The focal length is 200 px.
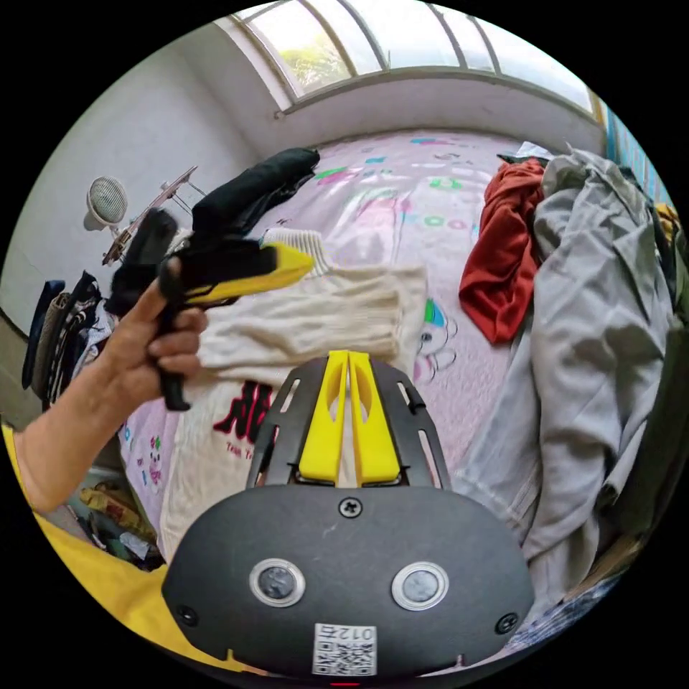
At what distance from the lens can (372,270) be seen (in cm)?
29.1

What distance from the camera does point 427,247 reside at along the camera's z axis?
30.3cm

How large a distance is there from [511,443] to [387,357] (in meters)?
0.167

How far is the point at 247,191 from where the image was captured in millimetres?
531

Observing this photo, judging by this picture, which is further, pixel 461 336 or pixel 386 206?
pixel 386 206

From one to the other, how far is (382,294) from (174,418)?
48.2 centimetres

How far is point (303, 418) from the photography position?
0.244ft

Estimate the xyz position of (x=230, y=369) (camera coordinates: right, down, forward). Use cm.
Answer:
(-18.6, 3.2, 29.5)

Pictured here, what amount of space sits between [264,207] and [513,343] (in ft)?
2.684

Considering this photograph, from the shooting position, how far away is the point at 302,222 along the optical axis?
0.472m

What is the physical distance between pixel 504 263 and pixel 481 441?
0.232m

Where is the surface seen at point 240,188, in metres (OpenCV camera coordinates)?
(-0.367, -0.567, 0.517)

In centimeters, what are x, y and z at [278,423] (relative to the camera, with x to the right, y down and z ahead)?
(-2.6, 2.8, 7.2)

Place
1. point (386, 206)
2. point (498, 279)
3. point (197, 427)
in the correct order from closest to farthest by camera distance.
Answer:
point (498, 279), point (197, 427), point (386, 206)

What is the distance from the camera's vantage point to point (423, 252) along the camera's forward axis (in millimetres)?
300

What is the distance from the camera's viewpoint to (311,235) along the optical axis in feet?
1.146

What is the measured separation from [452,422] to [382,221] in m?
0.390

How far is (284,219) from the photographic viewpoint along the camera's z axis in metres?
0.522

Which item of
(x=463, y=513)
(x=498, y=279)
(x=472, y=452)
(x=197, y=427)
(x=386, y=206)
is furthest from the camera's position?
(x=386, y=206)

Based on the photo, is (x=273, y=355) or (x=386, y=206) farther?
(x=386, y=206)

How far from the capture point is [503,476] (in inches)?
5.48

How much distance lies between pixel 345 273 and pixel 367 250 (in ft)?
0.243

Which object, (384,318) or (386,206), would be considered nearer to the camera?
(384,318)
